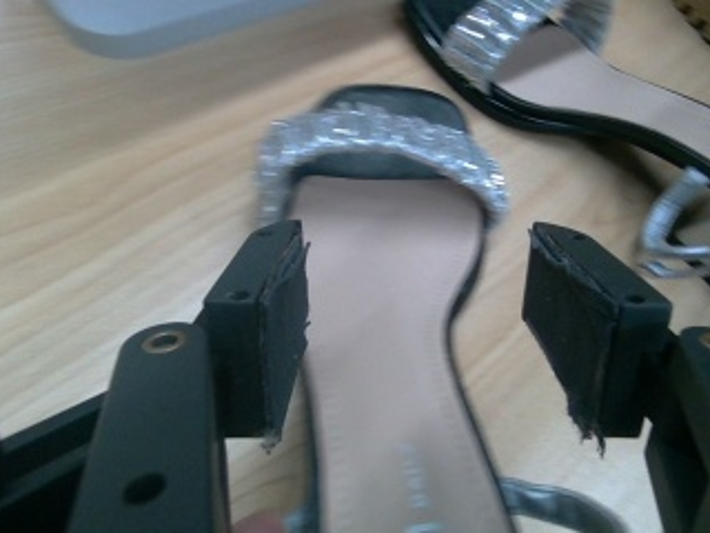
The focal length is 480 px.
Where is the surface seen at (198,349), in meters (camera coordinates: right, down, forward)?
(-0.023, 0.012, 0.074)

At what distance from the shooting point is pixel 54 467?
6.7 cm

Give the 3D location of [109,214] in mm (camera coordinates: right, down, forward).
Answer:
(-90, -19, 183)

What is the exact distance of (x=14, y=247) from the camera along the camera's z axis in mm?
171

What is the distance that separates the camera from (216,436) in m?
0.062

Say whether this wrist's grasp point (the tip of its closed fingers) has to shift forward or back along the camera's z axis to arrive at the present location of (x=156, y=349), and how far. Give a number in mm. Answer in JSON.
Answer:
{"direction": "back", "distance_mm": 36}

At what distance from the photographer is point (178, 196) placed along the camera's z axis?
0.630ft

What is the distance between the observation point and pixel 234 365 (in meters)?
0.079

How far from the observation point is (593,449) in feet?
0.579

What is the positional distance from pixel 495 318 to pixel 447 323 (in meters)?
0.041

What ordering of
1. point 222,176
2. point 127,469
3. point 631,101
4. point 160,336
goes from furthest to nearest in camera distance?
point 631,101 > point 222,176 > point 160,336 > point 127,469

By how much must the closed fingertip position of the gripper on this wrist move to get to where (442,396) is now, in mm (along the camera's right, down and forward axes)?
(9, 36, 29)

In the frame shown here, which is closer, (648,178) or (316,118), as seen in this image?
(316,118)

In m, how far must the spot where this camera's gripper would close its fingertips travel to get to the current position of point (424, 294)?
0.062

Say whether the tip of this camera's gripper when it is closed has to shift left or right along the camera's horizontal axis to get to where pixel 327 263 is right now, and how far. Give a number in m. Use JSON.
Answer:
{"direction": "left", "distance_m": 0.027}

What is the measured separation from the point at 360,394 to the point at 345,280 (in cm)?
4.7

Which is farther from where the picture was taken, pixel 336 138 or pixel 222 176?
pixel 222 176

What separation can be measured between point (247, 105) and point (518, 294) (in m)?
0.146

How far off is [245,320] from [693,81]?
0.363 m

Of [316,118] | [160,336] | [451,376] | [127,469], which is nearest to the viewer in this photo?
[127,469]

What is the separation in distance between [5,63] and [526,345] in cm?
24.2

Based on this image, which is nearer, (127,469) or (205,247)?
(127,469)

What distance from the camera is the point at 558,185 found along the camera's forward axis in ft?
0.777

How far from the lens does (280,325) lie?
0.283 feet

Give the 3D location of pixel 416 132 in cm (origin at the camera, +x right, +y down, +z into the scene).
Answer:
(2.2, -4.9, 17.4)

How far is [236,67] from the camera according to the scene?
0.229 metres

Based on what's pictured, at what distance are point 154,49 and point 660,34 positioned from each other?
331mm
